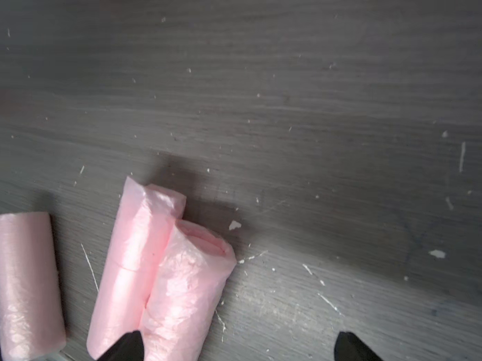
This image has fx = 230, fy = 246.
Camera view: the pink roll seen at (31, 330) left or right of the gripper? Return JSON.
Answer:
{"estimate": "left"}
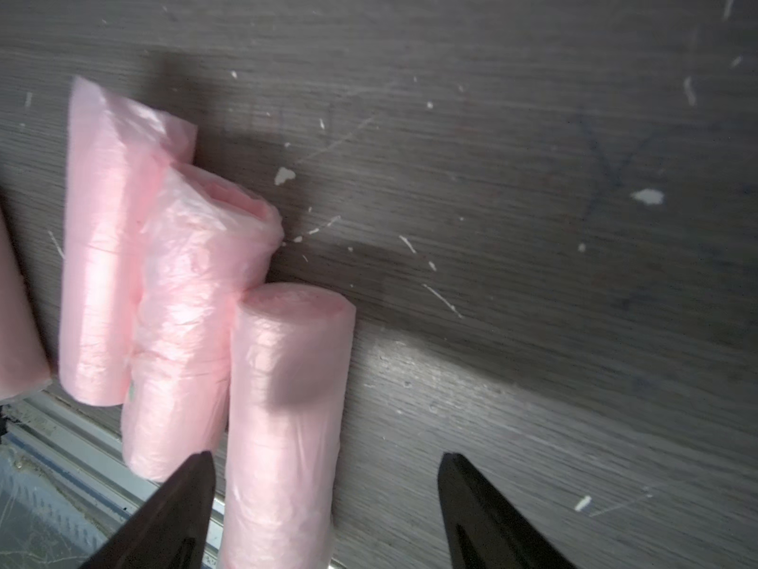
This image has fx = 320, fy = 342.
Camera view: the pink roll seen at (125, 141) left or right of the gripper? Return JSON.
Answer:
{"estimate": "left"}
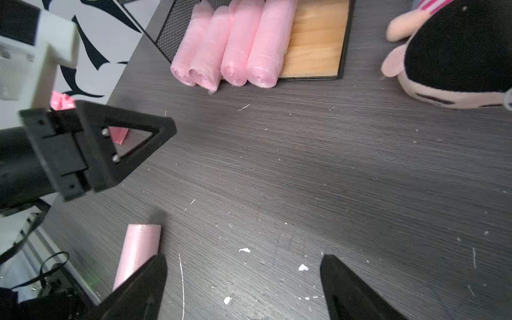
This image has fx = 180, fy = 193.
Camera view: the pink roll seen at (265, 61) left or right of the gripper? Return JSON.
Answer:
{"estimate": "right"}
